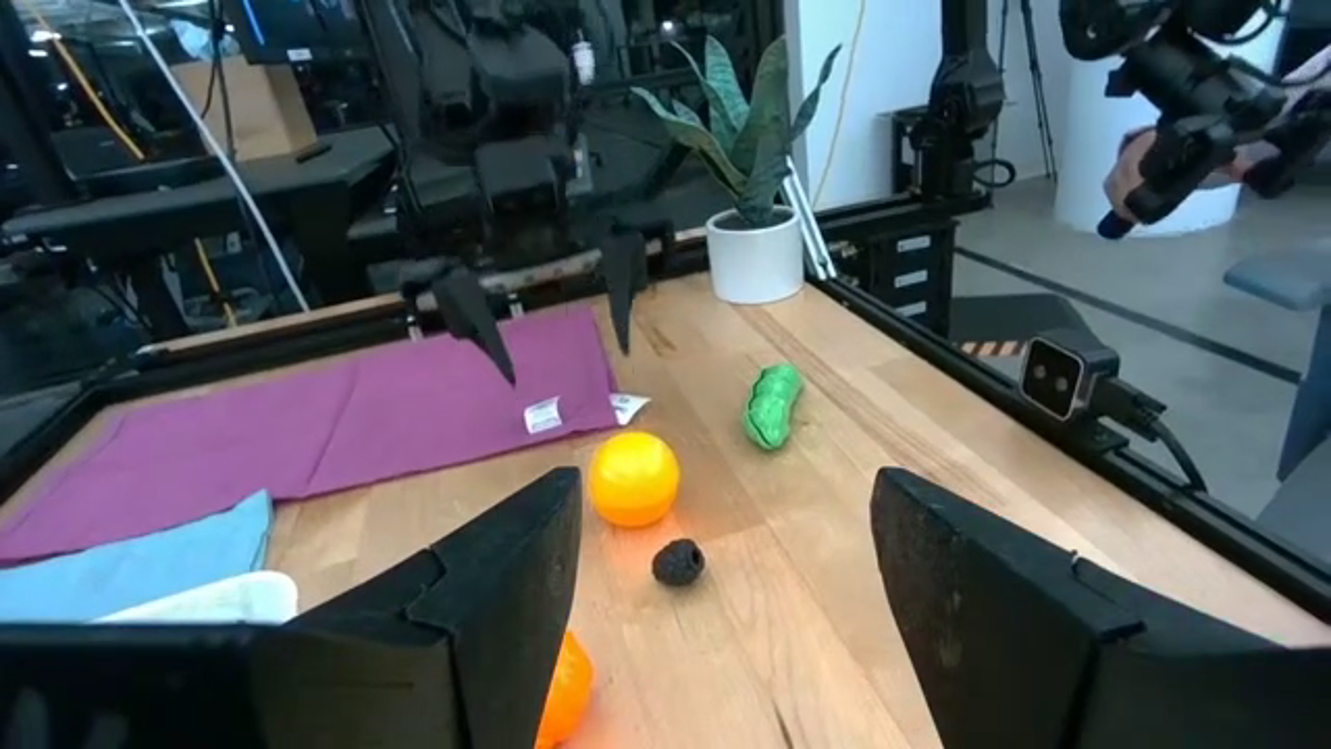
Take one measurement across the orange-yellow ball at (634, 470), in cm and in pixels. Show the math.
Real size ≈ 5.4 cm
Endpoints: (634, 431), (634, 527)
Size in pixels = 527 − 431 = 96 px
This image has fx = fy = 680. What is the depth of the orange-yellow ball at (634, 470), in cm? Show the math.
Depth = focal length × real size ÷ size in pixels = 680 × 5.4 ÷ 96 = 38.3 cm
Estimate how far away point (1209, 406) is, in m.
1.789
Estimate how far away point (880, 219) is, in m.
0.813
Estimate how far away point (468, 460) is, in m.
0.482
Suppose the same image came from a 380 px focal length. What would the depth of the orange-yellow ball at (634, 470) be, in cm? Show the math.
Depth = focal length × real size ÷ size in pixels = 380 × 5.4 ÷ 96 = 21.4 cm
